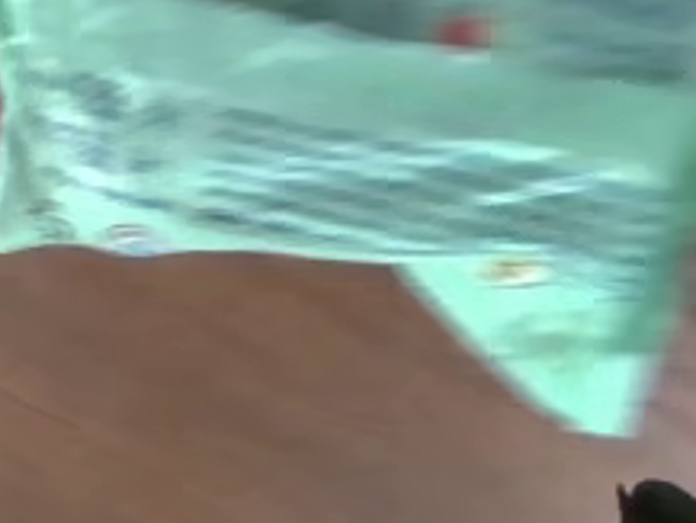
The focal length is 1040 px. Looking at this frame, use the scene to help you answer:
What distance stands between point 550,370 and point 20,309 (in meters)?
0.111

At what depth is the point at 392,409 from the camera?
0.208 m

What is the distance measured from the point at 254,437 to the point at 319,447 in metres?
0.013

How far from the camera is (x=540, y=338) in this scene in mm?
160

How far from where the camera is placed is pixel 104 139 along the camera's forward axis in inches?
5.84

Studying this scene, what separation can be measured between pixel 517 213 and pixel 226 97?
42 mm

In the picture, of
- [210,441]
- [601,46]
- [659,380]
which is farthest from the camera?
[210,441]

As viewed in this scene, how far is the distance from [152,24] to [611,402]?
88mm

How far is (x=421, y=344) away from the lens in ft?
0.661

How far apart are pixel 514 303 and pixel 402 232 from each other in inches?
0.81

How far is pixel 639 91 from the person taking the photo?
142mm

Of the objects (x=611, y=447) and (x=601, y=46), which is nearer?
(x=601, y=46)

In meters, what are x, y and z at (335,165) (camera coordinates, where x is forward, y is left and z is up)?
(0.144, 0.002, 0.013)

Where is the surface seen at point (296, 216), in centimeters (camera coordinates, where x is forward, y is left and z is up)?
(14.9, 0.8, 0.7)

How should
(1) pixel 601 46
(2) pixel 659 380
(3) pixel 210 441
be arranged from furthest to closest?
(3) pixel 210 441
(2) pixel 659 380
(1) pixel 601 46

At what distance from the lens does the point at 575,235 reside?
14.7 centimetres

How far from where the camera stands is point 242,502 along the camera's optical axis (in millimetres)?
224

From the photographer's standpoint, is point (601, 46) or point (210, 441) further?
point (210, 441)

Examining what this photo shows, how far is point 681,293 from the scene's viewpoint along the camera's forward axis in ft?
0.619

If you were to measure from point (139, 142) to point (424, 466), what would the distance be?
0.317ft

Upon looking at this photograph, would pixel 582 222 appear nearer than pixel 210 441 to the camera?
Yes

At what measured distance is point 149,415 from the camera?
220 mm

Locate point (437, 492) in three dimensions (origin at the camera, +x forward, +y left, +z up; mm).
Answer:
(214, -16, -45)
